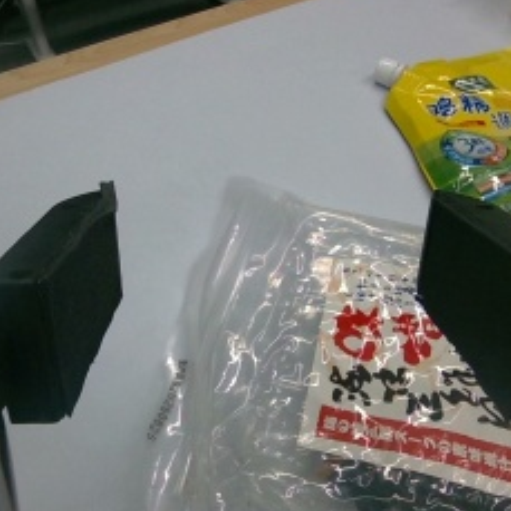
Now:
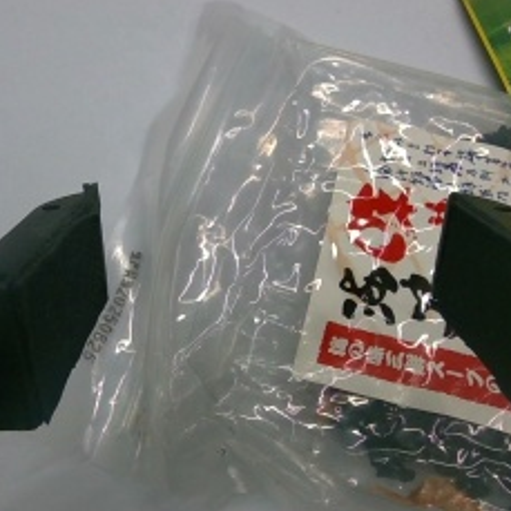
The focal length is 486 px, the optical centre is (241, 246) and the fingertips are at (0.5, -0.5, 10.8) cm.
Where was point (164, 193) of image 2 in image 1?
[202, 315]
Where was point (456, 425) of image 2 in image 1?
[417, 477]
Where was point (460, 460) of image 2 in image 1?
[422, 504]
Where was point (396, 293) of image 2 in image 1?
[370, 383]
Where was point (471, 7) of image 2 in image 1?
[426, 169]
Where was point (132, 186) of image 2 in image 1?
[180, 311]
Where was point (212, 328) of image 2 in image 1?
[238, 411]
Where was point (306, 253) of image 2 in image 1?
[305, 356]
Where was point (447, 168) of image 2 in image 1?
[405, 291]
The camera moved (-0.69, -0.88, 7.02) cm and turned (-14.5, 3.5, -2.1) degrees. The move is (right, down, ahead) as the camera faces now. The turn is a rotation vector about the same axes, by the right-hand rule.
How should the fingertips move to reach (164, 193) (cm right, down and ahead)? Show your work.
Same point in image 1: (202, 315)
Lens distortion: small
Without the rotation = (202, 315) rotated by (14.5, -3.5, 2.1) degrees = (172, 189)
Disparity in x = 172 - 164 = 8 px, too small to triangulate
Depth ≈ 18.8 cm
Right of the camera = (x - centre x) × depth / focal length = (164 - 241) × 18.8 / 486 = -3.0 cm
Down from the camera = (y - centre y) × depth / focal length = (193 - 246) × 18.8 / 486 = -2.1 cm
From the fingertips = (right, down, depth) - fingertips = (-3.0, -2.1, 18.8) - (0.5, -0.5, 10.8) = (-3.5, -1.6, 8.0) cm
Between the fingers? no
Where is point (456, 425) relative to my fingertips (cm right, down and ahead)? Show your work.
Same point in image 1: (417, 477)
Lens distortion: small
Without the rotation = (417, 477) rotated by (14.5, -3.5, 2.1) degrees = (366, 342)
Disparity in x = 366 - 456 = -90 px
Pixels from centre = 366 - 241 = 125 px
Depth = (focal length × move right - pixels from centre × move ahead) / disparity = (486 × (-0.69) - 125 × 7.02) / (-90) = (-335.34 - 877.5) / (-90) = -1212.84 / (-90) = 13.5 cm
Right of the camera = (x - centre x) × depth / focal length = (456 - 241) × 13.5 / 486 = 6.0 cm
Down from the camera = (y - centre y) × depth / focal length = (425 - 246) × 13.5 / 486 = 5.0 cm
From the fingertips = (right, down, depth) - fingertips = (6.0, 5.0, 13.5) - (0.5, -0.5, 10.8) = (5.5, 5.5, 2.7) cm
Between the fingers? no
